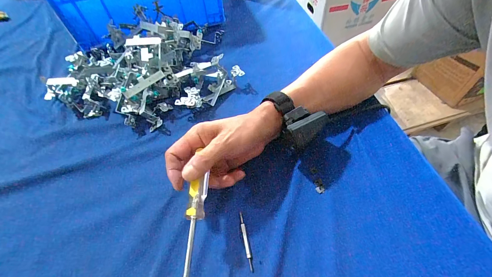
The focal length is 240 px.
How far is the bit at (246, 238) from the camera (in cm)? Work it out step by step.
Edge pixels: (240, 212), (252, 272)
True size ≈ 7.7 cm
Size in the image = √((252 - 240)² + (272 - 212)²) = 61 px
Distance from the camera = focal length · true size / size in the image = 240 · 7.7 / 61 = 30.3 cm
